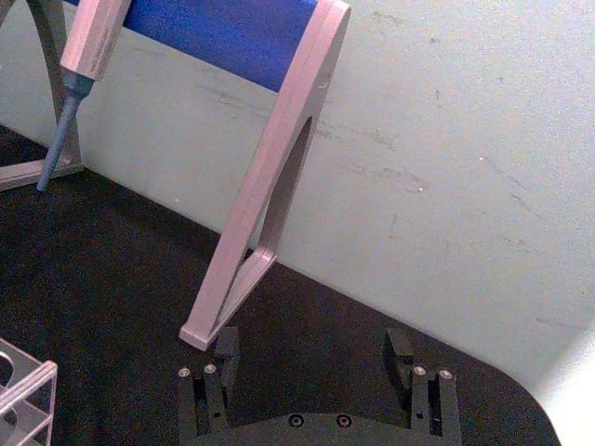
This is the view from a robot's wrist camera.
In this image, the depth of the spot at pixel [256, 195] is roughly 11 inches.
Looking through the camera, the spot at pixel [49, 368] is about 7 inches away.
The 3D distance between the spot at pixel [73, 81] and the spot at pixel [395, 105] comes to 11 inches.
